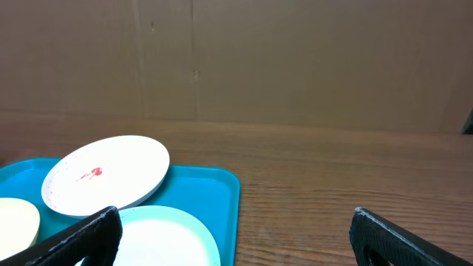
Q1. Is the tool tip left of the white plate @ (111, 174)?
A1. No

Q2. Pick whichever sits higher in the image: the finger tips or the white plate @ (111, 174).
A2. The white plate @ (111, 174)

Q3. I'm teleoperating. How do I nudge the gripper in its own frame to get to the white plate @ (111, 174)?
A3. Left by 211 millimeters, down by 162 millimeters and forward by 266 millimeters

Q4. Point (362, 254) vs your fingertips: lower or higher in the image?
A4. Lower

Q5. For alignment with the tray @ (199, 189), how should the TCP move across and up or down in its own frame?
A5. Left by 57 millimeters and down by 174 millimeters

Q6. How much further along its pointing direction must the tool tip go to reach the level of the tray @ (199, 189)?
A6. Approximately 241 millimeters

